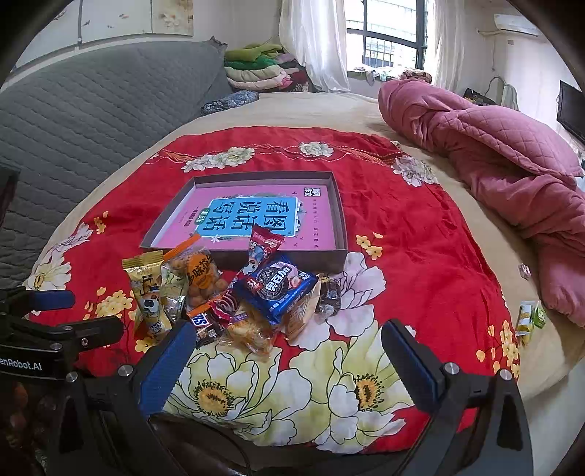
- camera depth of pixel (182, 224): 36.8cm
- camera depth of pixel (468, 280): 26.3cm
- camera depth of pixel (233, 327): 20.9cm
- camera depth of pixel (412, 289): 25.2cm
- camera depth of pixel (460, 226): 33.9cm
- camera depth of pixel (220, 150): 59.6cm
